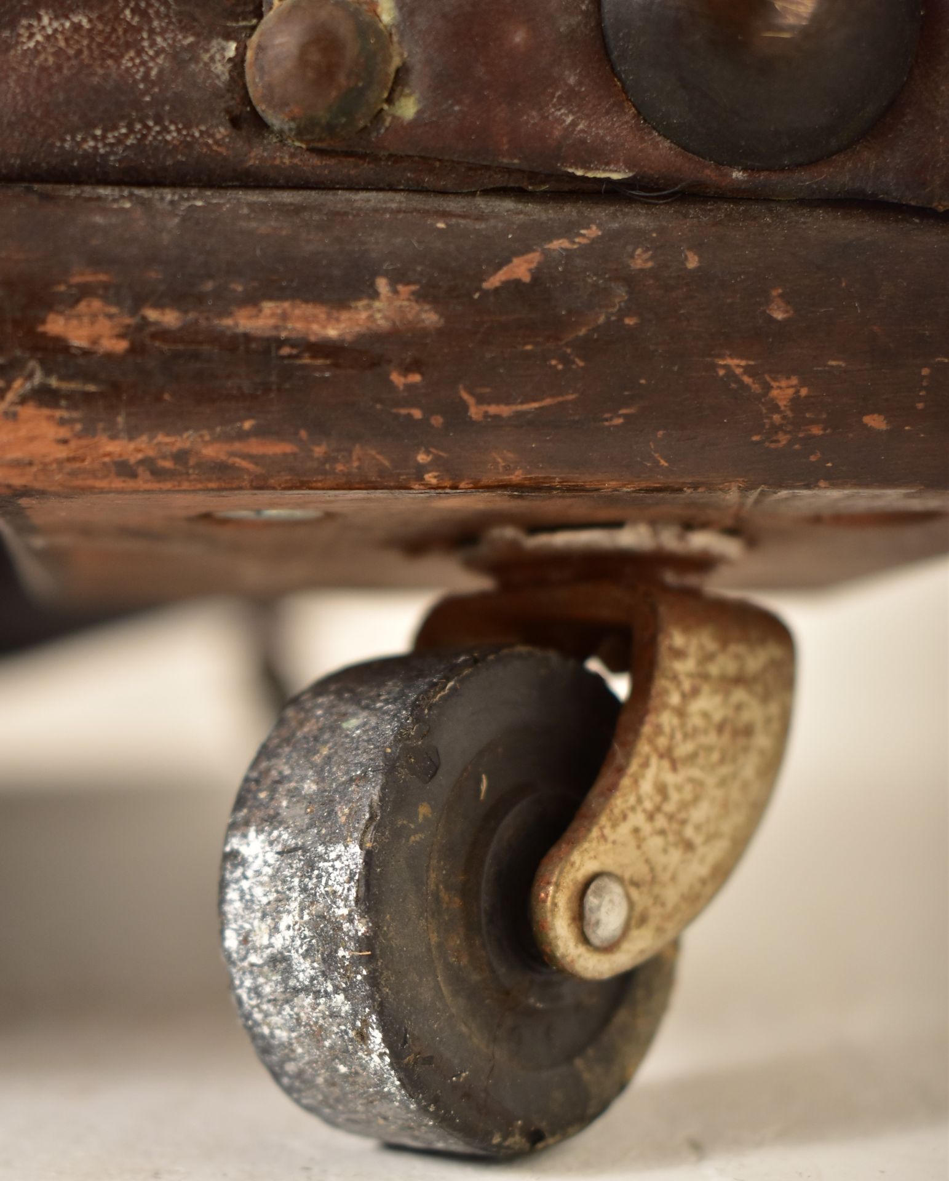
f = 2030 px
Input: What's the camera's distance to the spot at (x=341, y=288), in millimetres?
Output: Roughly 123 millimetres from the viewpoint.
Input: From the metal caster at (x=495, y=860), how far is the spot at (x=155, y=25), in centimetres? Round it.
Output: ~6 centimetres
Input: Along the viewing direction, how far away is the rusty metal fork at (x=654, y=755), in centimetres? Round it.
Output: Somewhere near 15 centimetres.
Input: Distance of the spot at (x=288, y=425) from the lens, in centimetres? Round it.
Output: Depth: 12 centimetres.
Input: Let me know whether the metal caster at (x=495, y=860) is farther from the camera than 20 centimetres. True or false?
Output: False.
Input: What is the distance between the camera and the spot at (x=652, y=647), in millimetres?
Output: About 150 millimetres from the camera.
